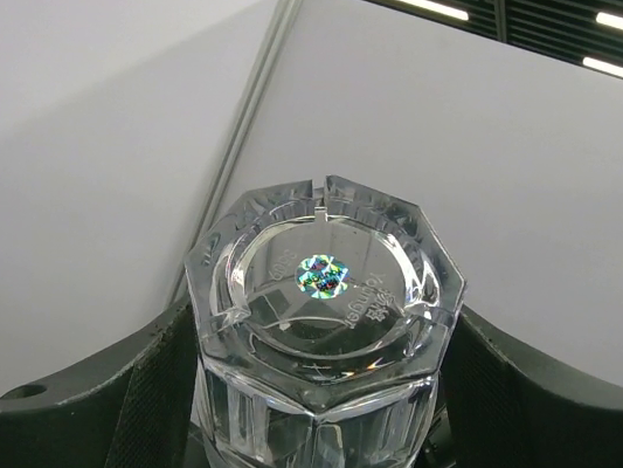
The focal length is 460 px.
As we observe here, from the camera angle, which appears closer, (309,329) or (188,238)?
(309,329)

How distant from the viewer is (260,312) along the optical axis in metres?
0.110

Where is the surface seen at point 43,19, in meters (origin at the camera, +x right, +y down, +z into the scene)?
(-0.331, -0.265, 0.588)

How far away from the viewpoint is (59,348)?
0.828 m

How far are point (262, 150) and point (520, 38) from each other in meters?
2.150

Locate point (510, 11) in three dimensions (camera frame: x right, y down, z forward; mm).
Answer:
(1014, -1135, 2320)

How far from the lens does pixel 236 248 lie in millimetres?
118

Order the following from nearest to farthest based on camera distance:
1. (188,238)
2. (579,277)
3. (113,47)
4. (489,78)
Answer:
(113,47)
(579,277)
(489,78)
(188,238)

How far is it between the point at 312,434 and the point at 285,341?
0.022 metres

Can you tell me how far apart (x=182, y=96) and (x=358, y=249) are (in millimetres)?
798

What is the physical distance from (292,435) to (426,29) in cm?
88.8

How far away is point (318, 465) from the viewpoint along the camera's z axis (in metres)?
0.108

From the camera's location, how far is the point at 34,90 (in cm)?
61.2

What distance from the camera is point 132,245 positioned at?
883 millimetres

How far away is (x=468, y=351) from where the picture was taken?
11.1cm

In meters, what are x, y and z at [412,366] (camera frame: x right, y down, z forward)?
(0.023, 0.031, 0.103)

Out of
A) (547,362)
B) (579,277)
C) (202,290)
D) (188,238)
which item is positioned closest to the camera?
(547,362)

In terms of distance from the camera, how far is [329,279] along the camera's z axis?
0.115 meters

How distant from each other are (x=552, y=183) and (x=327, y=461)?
786 millimetres

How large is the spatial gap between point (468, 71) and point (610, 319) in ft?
1.613

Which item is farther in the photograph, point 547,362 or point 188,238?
point 188,238

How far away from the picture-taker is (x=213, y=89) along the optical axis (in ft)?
2.950
